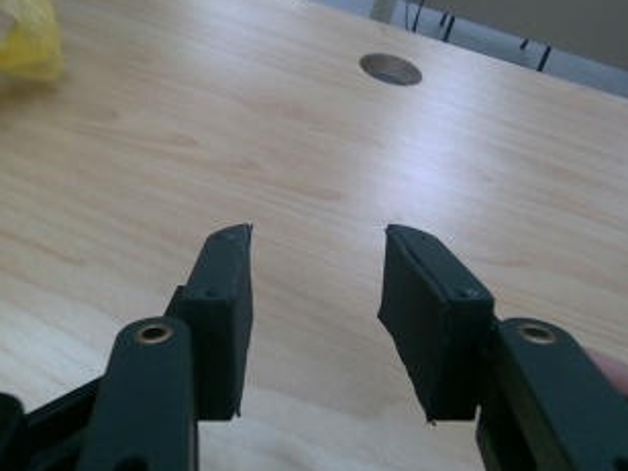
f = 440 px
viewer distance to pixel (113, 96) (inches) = 10.0
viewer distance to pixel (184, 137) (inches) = 9.6
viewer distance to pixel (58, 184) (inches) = 7.9
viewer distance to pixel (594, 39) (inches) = 51.2
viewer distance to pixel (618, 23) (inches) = 49.4
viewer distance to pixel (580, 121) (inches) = 13.8
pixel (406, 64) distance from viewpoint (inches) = 14.2
